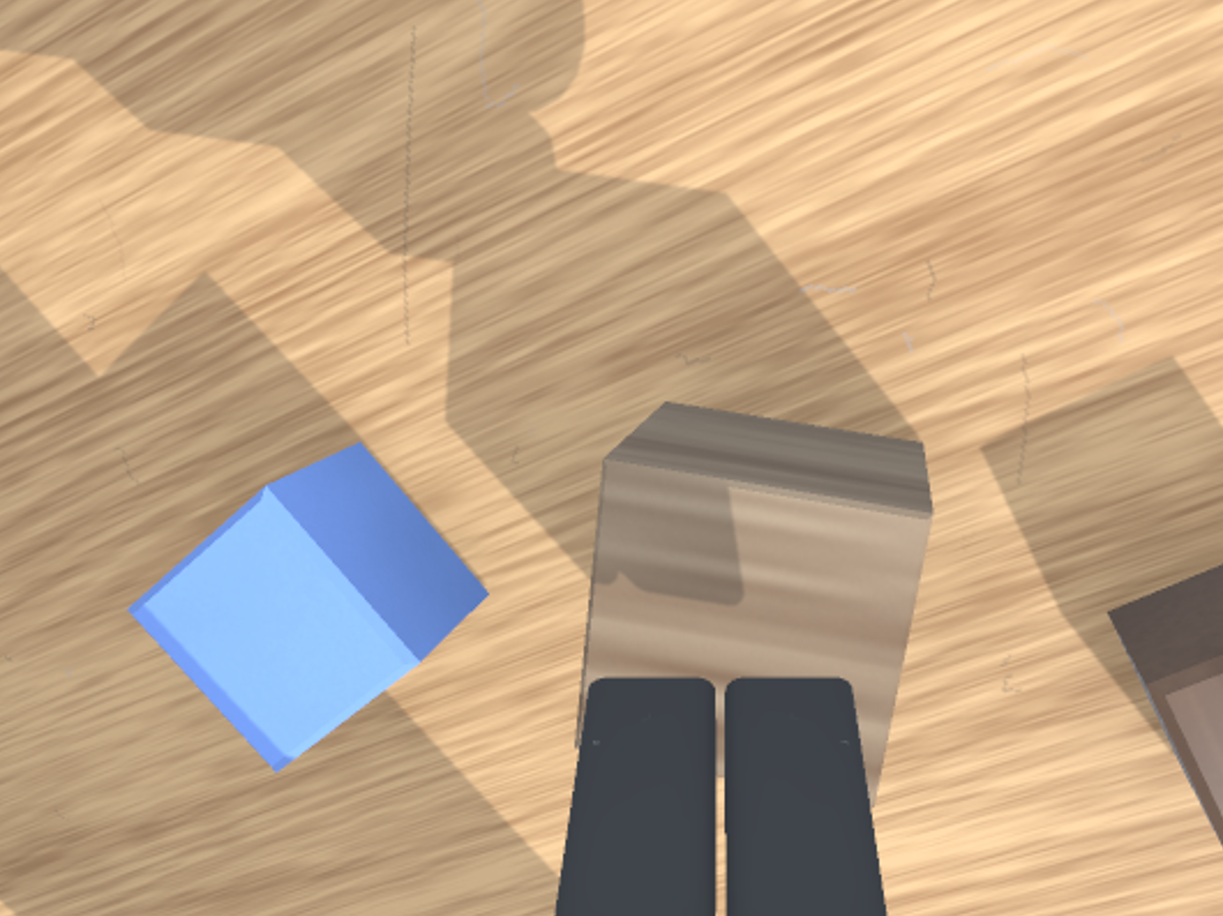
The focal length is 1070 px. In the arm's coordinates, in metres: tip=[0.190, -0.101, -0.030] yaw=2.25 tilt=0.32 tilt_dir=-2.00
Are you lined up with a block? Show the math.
Block: pixel (758, 559)
Where the gripper would land: (743, 655)
Error right in the picture ≈ 0.002 m
Error up in the picture ≈ 0.012 m
Picture right, in the arm's axes = (cos(yaw), sin(yaw)) = (cos(2.25), sin(2.25)) = (-0.628, 0.778)
Picture up, in the arm's axes = (-sin(yaw), cos(yaw)) = (-0.778, -0.628)
Move = error right * picture right + error up * picture up = 0.002 * (-0.628, 0.778) + 0.012 * (-0.778, -0.628) = (-0.011, -0.006) m
Target = tip + move = (0.190, -0.101) + (-0.011, -0.006) = (0.179, -0.107) m
Length of the move = sqrt((-0.011)^2 + (-0.006)^2) = 0.013 m
Lined up (within 0.02 m)? 0.013 < 0.02, so yes
